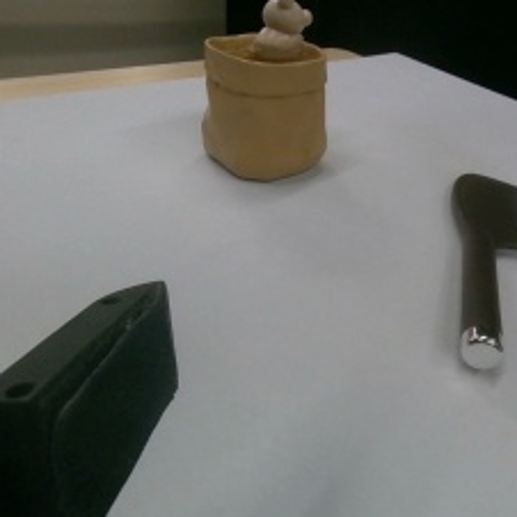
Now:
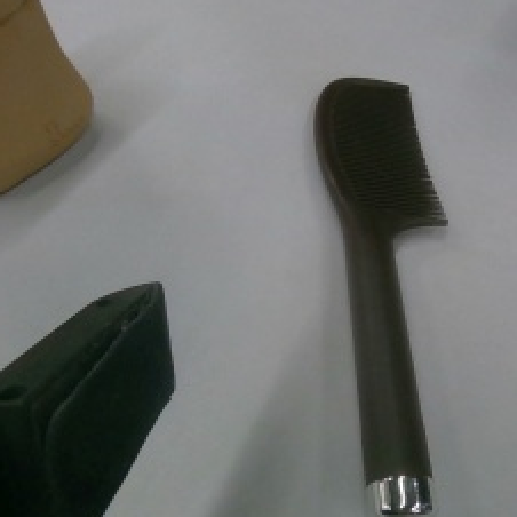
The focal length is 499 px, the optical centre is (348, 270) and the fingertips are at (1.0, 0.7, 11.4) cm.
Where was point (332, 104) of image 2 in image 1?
[466, 182]
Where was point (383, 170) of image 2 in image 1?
[493, 217]
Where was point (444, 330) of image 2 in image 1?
out of view
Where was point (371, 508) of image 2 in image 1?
[462, 348]
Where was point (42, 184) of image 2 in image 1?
[288, 183]
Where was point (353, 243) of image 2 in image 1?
[468, 247]
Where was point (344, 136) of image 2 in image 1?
[471, 197]
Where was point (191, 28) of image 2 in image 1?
[381, 134]
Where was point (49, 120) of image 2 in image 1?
[307, 148]
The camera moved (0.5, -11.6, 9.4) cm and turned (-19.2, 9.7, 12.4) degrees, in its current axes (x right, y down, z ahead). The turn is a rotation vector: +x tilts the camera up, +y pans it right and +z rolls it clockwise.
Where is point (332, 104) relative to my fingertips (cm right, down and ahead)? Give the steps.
Same point in image 1: (466, 182)
Lens distortion: small
Corrected for the turn = (466, 182) rotated by (19.2, -9.7, -12.4) degrees = (346, -21)
Parallax in y = -21 - 104 = -125 px
Pixels from centre = -21 - 270 = -291 px
Depth = (focal length * move down - pixels from centre * move ahead) / parallax = (499 * (-11.6) - (-291) * 9.4) / (-125) = (-5788.4 - (-2735.4)) / (-125) = -3053 / (-125) = 24.4 cm
Right of the camera = (x - centre x) * depth / focal length = (332 - 348) * 24.4 / 499 = -0.8 cm
Down from the camera = (y - centre y) * depth / focal length = (104 - 270) * 24.4 / 499 = -8.1 cm
From the fingertips = (right, down, depth) - fingertips = (-0.8, -8.1, 24.4) - (1.0, 0.7, 11.4) = (-1.8, -8.8, 13.0) cm
Would the fingertips close on that exact spot? no
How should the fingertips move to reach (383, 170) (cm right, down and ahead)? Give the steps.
Same point in image 1: (493, 217)
Lens distortion: small
Corrected for the turn = (493, 217) rotated by (19.2, -9.7, -12.4) degrees = (381, 16)
Parallax in y = 16 - 170 = -154 px
Pixels from centre = 16 - 270 = -254 px
Depth = (focal length * move down - pixels from centre * move ahead) / parallax = (499 * (-11.6) - (-254) * 9.4) / (-154) = (-5788.4 - (-2387.6)) / (-154) = -3400.8 / (-154) = 22.1 cm
Right of the camera = (x - centre x) * depth / focal length = (383 - 348) * 22.1 / 499 = 1.6 cm
Down from the camera = (y - centre y) * depth / focal length = (170 - 270) * 22.1 / 499 = -4.4 cm
From the fingertips = (right, down, depth) - fingertips = (1.6, -4.4, 22.1) - (1.0, 0.7, 11.4) = (0.6, -5.1, 10.7) cm
Would the fingertips close on that exact spot? no
